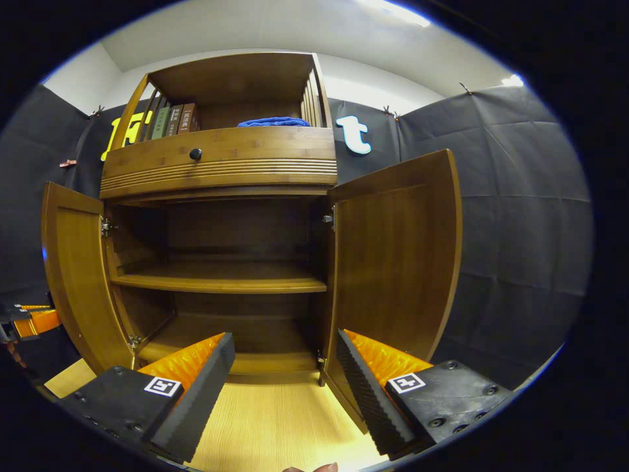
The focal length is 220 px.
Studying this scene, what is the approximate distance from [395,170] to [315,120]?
410mm

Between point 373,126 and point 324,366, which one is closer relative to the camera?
point 324,366

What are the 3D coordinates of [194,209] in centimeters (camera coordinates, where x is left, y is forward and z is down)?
(42.1, 65.1, -11.1)

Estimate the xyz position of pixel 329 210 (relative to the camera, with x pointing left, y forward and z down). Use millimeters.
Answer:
(-30, 408, -56)

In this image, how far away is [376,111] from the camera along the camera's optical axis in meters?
1.077

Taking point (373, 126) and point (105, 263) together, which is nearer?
point (105, 263)

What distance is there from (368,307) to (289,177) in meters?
0.282

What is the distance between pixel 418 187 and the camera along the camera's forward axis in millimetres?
191

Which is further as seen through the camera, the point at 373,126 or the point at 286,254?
the point at 373,126

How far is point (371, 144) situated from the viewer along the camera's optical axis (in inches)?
40.71

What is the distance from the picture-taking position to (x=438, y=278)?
167 mm

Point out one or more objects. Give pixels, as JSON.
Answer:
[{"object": "light wood floor", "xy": [267, 419]}]

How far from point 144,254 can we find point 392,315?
664 mm

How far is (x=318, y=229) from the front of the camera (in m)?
0.533

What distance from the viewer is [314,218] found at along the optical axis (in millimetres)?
591

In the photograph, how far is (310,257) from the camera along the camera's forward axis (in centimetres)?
66.4

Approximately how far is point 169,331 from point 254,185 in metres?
0.636

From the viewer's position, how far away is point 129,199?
306mm
